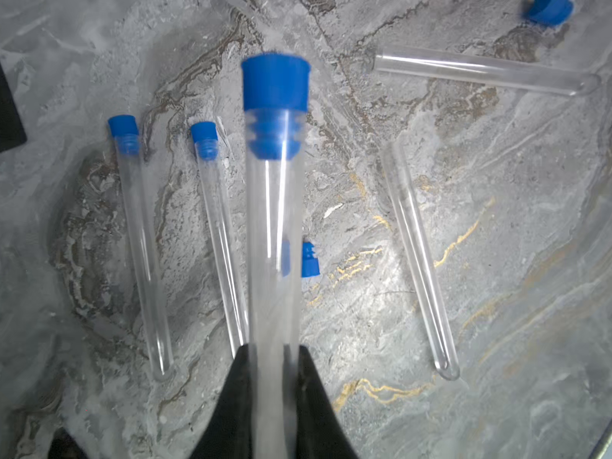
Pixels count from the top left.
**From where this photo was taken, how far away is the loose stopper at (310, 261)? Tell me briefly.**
The loose stopper at (310, 261) is at a depth of 16.8 centimeters.

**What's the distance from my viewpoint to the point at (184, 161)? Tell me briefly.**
In camera coordinates, the point at (184, 161) has a depth of 16.5 centimeters.

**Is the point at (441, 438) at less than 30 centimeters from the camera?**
Yes

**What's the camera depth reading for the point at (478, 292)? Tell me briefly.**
Measured from the camera, the point at (478, 292) is 19.4 centimeters away.

